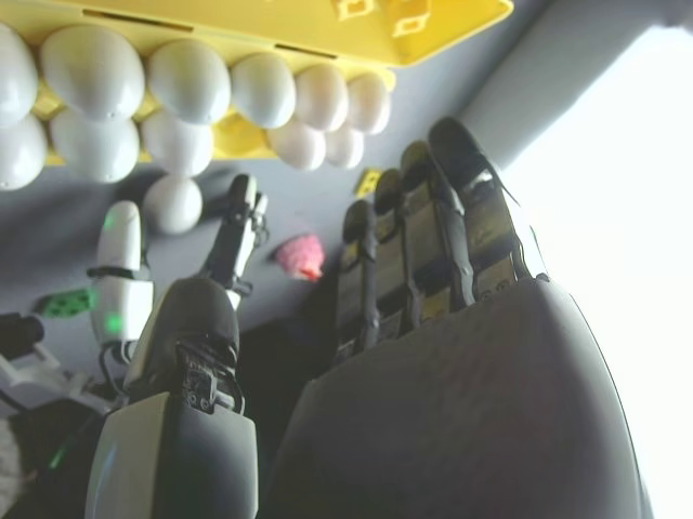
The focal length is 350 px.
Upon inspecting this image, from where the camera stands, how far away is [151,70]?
17.1 cm

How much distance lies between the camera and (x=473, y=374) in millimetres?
63

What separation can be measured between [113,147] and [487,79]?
376mm

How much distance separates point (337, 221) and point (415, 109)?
197 mm

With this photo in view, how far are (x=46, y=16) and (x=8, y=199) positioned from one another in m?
0.149

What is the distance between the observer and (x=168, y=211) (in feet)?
0.872

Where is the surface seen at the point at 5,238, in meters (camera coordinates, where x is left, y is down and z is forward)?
(0.264, -0.023, 0.249)

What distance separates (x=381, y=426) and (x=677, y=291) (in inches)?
16.63

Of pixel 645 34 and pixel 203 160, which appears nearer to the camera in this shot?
pixel 203 160

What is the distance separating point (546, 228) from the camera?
1.402 feet

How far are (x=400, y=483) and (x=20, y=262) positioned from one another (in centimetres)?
35.8

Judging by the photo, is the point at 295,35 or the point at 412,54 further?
the point at 412,54

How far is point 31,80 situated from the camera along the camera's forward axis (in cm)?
14.2

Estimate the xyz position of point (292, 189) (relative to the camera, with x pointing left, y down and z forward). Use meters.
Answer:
(0.083, -0.089, 0.390)

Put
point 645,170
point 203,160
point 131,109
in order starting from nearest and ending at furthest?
point 131,109 < point 203,160 < point 645,170

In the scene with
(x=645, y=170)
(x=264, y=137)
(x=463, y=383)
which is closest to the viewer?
(x=463, y=383)

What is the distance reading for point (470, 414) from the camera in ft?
0.199

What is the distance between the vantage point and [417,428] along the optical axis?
0.065m

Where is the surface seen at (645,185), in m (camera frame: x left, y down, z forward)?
(-0.267, -0.081, 0.333)

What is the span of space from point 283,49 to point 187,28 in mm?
52

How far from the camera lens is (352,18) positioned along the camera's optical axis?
22.1 cm

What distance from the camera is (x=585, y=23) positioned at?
31.0 centimetres

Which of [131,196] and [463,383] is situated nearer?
[463,383]
